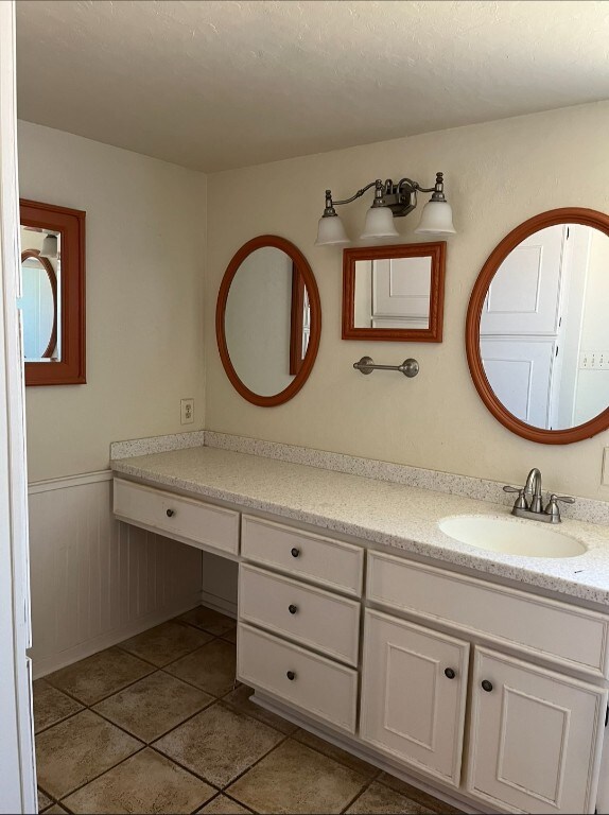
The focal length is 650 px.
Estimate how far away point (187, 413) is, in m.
3.00
